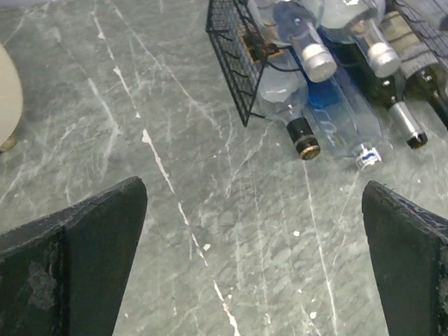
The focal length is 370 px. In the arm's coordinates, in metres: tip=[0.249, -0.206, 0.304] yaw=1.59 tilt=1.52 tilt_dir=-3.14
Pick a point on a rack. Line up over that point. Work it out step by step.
Rack: at (230, 34)
Going straight down, the gripper lands at: (188, 320)
Offset right in the picture ≈ 0.005 m
Offset up in the picture ≈ 0.369 m
Picture right, in the arm's axes = (cos(yaw), sin(yaw)) = (cos(1.59), sin(1.59)) = (-0.019, 1.000)
Picture up, in the arm's axes = (-sin(yaw), cos(yaw)) = (-1.000, -0.019)
Move = offset right · picture right + offset up · picture up = 0.005 · (-0.019, 1.000) + 0.369 · (-1.000, -0.019) = (-0.369, -0.002) m
Target = tip + move = (0.249, -0.206) + (-0.369, -0.002) = (-0.120, -0.208) m
Distance to move = √((-0.369)² + (-0.002)²) = 0.369 m
Lined up to begin with (within 0.02 m)? 0.369 ≥ 0.02, so no
